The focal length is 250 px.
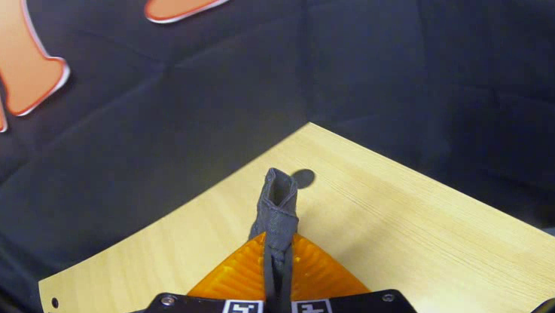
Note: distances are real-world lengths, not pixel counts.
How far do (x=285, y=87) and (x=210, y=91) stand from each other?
0.547 ft

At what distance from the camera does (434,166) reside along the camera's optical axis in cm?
70.8

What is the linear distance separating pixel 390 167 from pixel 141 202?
494 millimetres

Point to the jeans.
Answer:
(277, 210)

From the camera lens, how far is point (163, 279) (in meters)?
0.337

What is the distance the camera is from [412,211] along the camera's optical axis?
0.294 metres

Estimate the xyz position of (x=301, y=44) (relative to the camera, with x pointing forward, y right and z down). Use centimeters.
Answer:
(45.1, 5.2, -26.2)

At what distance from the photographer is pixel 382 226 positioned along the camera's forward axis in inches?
11.75

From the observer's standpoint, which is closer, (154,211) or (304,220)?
(304,220)

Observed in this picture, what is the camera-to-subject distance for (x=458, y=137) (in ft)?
1.941

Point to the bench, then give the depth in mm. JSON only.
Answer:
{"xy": [391, 240], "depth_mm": 275}

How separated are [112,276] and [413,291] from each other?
533mm

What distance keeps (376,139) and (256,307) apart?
0.716 m

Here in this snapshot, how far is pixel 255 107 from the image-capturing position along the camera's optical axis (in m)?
0.490

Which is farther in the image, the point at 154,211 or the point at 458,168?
the point at 458,168

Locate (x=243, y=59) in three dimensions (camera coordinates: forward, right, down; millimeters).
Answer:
(417, -64, -207)

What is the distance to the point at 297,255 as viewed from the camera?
118mm

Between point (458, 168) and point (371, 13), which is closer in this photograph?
point (371, 13)

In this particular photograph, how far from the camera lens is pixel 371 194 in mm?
348
